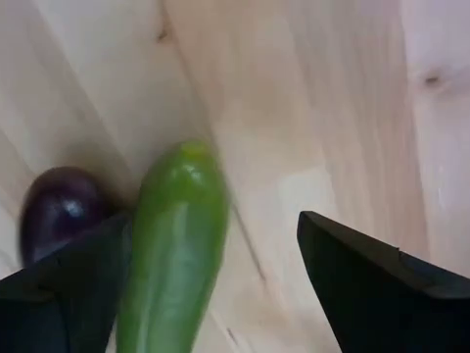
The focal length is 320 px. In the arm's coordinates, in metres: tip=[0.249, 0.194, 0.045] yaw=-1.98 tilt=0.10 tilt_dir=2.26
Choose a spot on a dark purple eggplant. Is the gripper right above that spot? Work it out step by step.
Dark purple eggplant: pixel (58, 212)
Going straight down, the gripper lands at: (220, 196)
Error right in the image ≈ -0.066 m
Error up in the image ≈ -0.007 m
Image right, in the arm's axes = (cos(yaw), sin(yaw)) = (cos(-1.98), sin(-1.98)) = (-0.398, -0.917)
Image up, in the arm's axes = (-sin(yaw), cos(yaw)) = (0.917, -0.398)
Move = error right × image right + error up × image up = -0.066 × (-0.398, -0.917) + (-0.007) × (0.917, -0.398) = (0.020, 0.063) m
Goal = tip + move = (0.249, 0.194) + (0.020, 0.063) = (0.269, 0.257) m
Length of the move = √(0.020² + 0.063²) = 0.066 m
Lined up (within 0.02 m)? 0.066 ≥ 0.02, so no
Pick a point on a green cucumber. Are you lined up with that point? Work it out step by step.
Green cucumber: pixel (174, 256)
Going straight down, the gripper lands at: (220, 196)
Error right in the image ≈ -0.017 m
Error up in the image ≈ -0.021 m
Image right, in the arm's axes = (cos(yaw), sin(yaw)) = (cos(-1.98), sin(-1.98)) = (-0.398, -0.917)
Image up, in the arm's axes = (-sin(yaw), cos(yaw)) = (0.917, -0.398)
Move = error right × image right + error up × image up = -0.017 × (-0.398, -0.917) + (-0.021) × (0.917, -0.398) = (-0.012, 0.024) m
Goal = tip + move = (0.249, 0.194) + (-0.012, 0.024) = (0.237, 0.218) m
Length of the move = √((-0.012)² + 0.024²) = 0.027 m
Lined up (within 0.02 m)? 0.027 ≥ 0.02, so no
